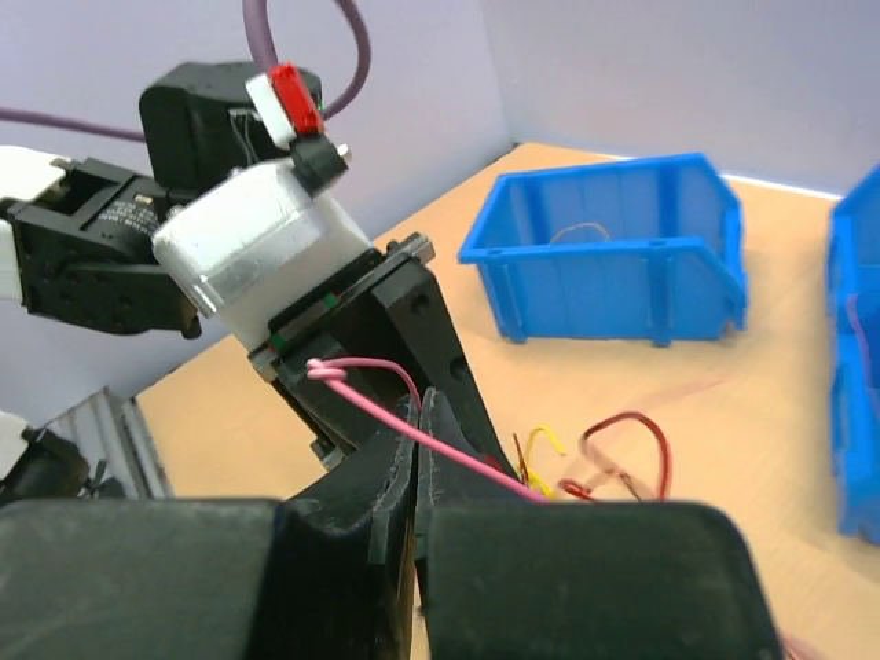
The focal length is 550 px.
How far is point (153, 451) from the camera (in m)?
0.590
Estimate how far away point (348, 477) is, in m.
0.087
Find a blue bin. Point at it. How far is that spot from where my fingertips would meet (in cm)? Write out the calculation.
Where the fingertips would meet: pixel (423, 404), depth: about 14.9 cm
Blue bin: pixel (615, 250), depth: about 43.2 cm
Ahead = object depth - fingertip depth = 43.2 - 14.9 = 28.3 cm
Right of the fingertips: about 14.3 cm
Down from the fingertips: about -8.5 cm
Total distance = sqrt(ahead^2 + right^2 + down^2) = sqrt(28.3^2 + 14.3^2 + (-8.5)^2) = 32.8 cm
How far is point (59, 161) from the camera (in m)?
0.268
